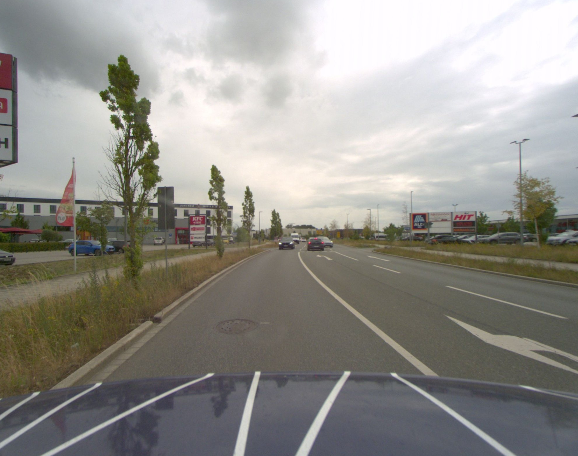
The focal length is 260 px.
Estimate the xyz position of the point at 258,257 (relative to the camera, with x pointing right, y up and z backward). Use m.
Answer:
(-2.65, -2.47, -21.43)

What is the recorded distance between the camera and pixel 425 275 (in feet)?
38.7

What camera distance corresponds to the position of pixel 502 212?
20.3 m

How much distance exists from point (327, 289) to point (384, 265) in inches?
322

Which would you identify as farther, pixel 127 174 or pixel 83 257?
pixel 83 257

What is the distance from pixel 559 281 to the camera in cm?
998

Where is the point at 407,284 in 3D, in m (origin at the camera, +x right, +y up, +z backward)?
(3.82, -1.87, -9.21)

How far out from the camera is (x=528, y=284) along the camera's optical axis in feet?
32.3

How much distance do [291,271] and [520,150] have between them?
29640mm

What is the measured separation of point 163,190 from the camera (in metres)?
8.87

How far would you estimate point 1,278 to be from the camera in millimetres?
12459

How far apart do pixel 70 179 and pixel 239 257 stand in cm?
1206

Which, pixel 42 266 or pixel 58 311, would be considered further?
pixel 42 266

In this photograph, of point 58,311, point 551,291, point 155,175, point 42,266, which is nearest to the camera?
point 58,311

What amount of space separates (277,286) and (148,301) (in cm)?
424

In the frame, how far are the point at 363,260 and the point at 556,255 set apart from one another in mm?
9816

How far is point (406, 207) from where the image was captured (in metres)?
42.7

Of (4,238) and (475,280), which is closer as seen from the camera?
(475,280)

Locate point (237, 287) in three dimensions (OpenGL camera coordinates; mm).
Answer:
(-1787, -2022, -8802)

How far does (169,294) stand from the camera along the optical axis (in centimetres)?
639

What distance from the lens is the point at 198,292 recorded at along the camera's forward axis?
7485 millimetres

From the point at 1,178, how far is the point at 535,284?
21.2 m

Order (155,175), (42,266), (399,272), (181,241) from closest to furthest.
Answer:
1. (155,175)
2. (399,272)
3. (42,266)
4. (181,241)
